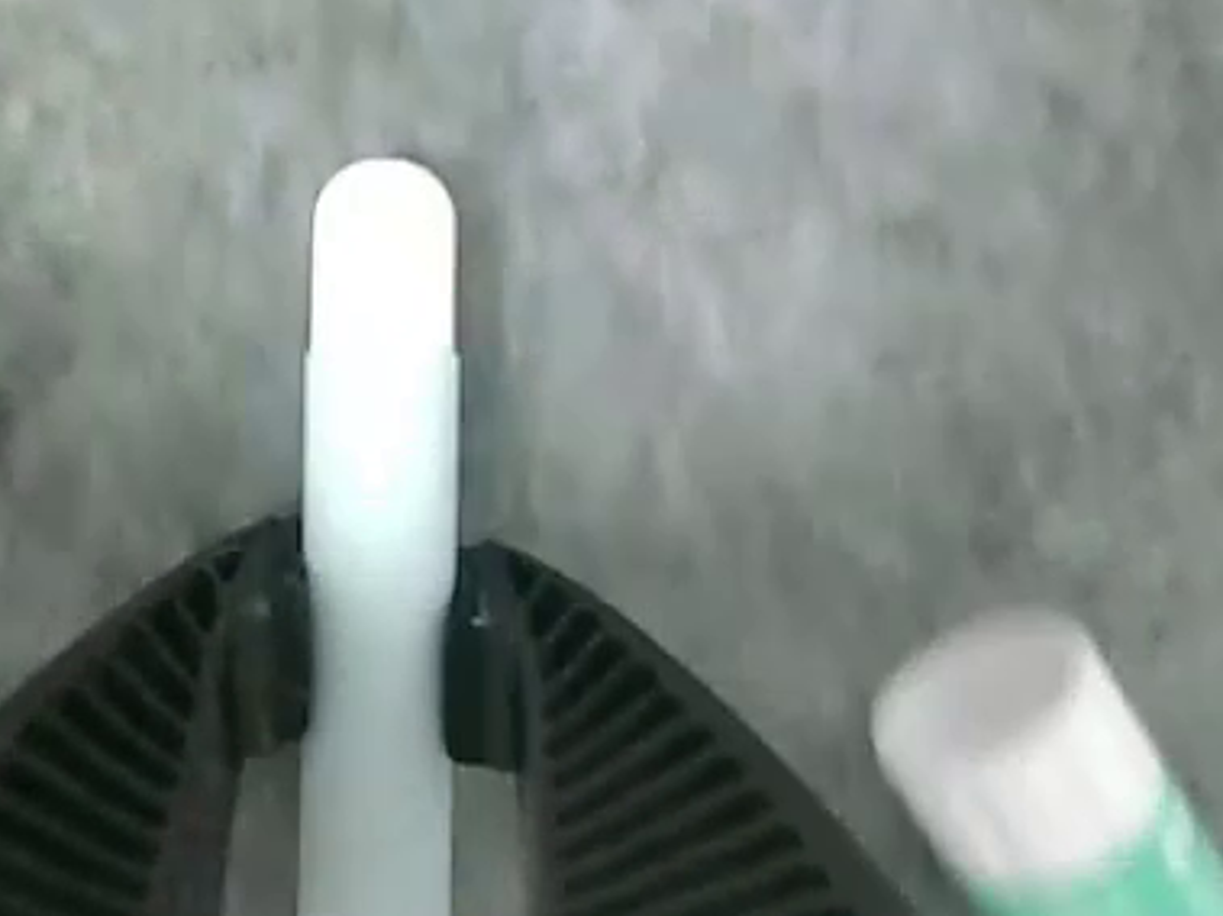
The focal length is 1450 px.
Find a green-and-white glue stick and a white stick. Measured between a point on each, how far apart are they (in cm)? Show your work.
Green-and-white glue stick: at (1066, 846), depth ~ 11.5 cm
White stick: at (382, 411), depth ~ 11.5 cm
Offset in the image plane ~ 6.4 cm
Depth offset = 11.5 - 11.5 = 0.0 cm
Straight-line distance = sqrt(offset in the image plane**2 + depth offset**2) = sqrt(6.4**2 + 0.0**2) = 6.4 cm
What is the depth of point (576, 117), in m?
0.120
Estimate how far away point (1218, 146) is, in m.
0.126
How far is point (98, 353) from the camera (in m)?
0.119
